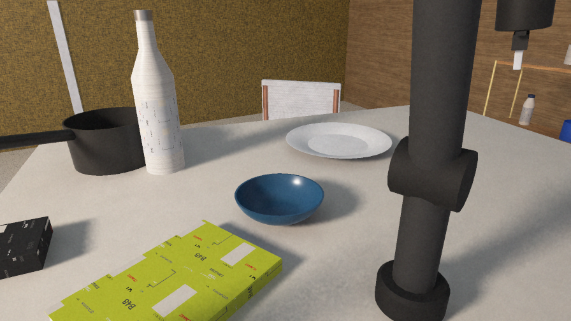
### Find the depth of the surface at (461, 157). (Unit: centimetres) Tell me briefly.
The depth is 30.1cm.

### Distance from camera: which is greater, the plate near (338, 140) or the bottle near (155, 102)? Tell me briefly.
The plate is deeper.

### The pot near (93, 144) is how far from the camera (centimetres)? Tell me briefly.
Looks like 67.3cm.

